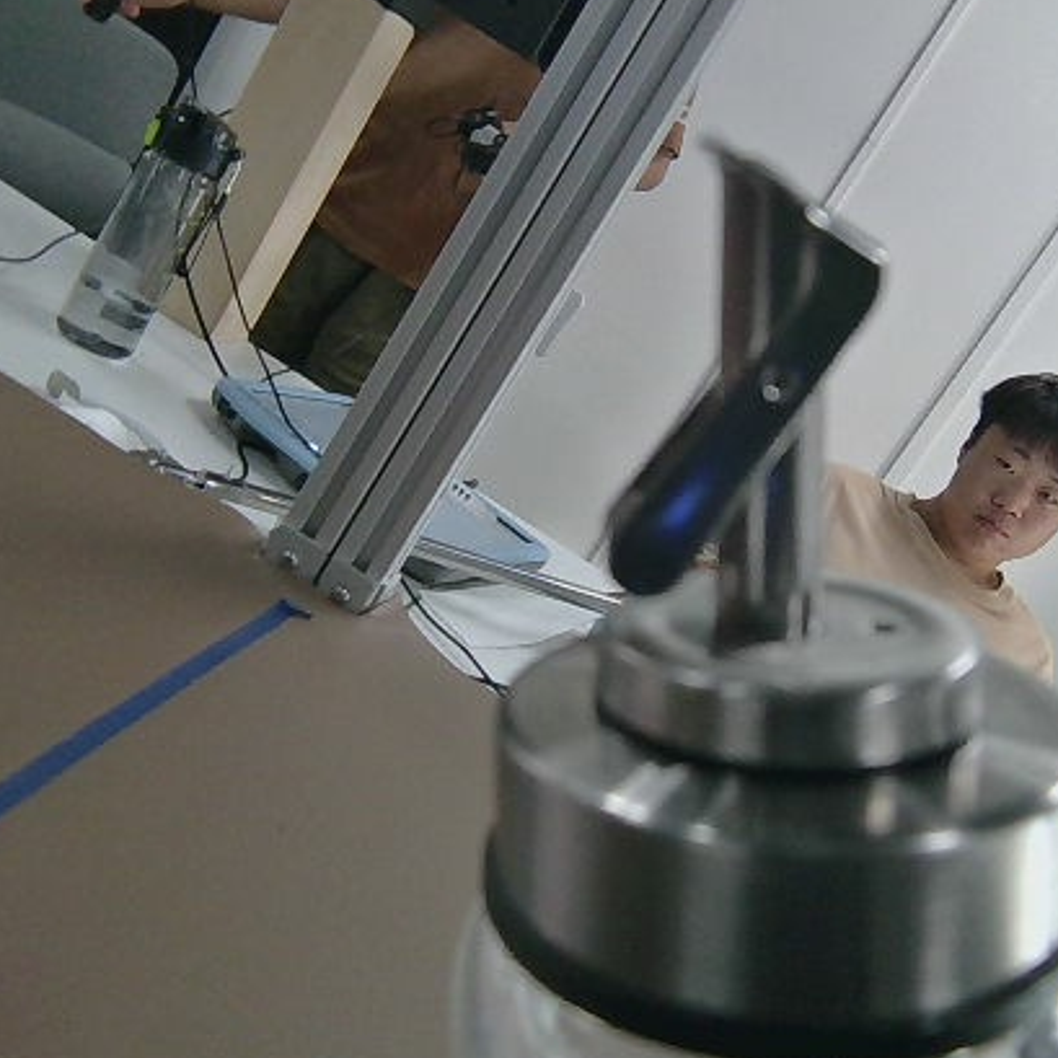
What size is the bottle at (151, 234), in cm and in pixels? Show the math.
Actual span ~ 23.4 cm
Endpoints: (93, 351), (211, 115)
Apparent span = sqrt((211 - 93)**2 + (351 - 115)**2) = 264 px
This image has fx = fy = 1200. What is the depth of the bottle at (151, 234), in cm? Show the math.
Depth = focal length * actual span / apparent span = 1200 * 23.4 / 264 = 106.4 cm
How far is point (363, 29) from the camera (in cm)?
120.7
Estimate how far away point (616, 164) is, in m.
0.579
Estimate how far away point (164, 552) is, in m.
0.583
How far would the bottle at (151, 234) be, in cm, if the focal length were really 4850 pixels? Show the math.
Depth = focal length * actual span / apparent span = 4850 * 23.4 / 264 = 429.9 cm
